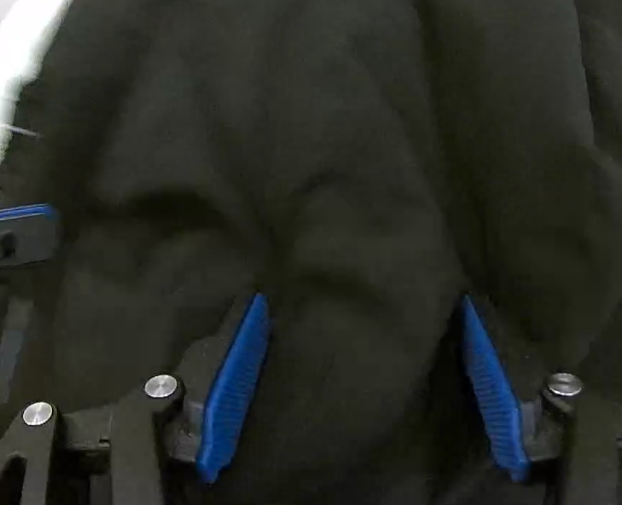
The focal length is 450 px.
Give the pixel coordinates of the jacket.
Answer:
(406, 111)

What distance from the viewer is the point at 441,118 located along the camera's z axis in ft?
0.422

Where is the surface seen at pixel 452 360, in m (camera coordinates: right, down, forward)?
(0.039, 0.031, 0.119)

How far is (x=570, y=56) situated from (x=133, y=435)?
0.478ft

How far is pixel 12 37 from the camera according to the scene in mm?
429

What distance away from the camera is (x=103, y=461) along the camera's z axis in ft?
0.249

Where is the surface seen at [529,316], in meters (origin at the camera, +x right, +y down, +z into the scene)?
(0.060, 0.020, 0.113)

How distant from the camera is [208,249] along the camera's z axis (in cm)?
14.4

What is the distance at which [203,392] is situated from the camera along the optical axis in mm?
88

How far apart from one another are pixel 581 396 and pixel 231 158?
12.1 centimetres

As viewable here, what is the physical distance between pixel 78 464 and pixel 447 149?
0.129m

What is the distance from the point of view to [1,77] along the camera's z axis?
400 mm

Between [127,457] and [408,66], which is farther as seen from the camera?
[408,66]

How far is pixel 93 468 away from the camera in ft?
0.252

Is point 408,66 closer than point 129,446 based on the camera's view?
No

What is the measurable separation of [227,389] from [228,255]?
0.059 meters

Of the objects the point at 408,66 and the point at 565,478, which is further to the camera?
the point at 408,66

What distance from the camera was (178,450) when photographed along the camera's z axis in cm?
7.5
